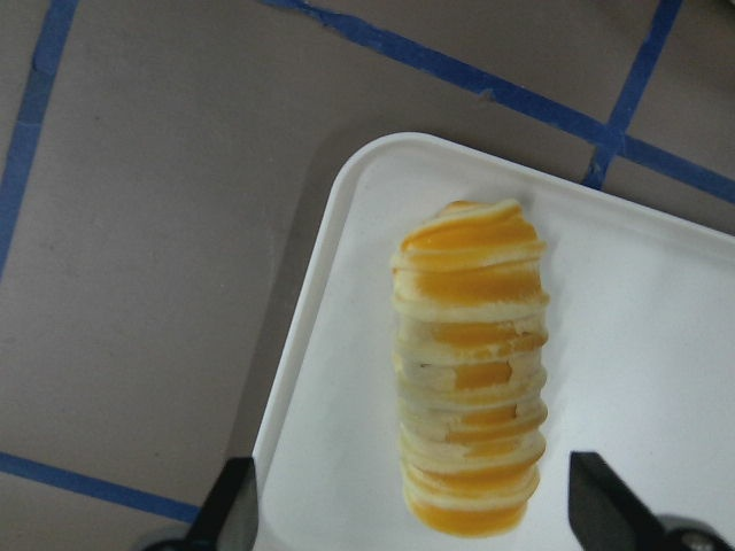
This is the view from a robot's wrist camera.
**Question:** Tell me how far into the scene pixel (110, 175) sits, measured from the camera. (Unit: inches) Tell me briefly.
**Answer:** Somewhere near 9.0 inches.

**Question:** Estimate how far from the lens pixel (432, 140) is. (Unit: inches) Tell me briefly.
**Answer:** Around 8.8 inches.

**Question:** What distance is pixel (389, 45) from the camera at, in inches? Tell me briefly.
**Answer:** Maybe 8.9 inches.

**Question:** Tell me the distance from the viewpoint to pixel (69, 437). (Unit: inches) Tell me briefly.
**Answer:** 9.9 inches or so.

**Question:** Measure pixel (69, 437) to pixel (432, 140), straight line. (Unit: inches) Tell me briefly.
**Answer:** Roughly 8.5 inches.

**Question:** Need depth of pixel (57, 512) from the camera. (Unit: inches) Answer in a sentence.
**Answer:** It's about 10.2 inches away.

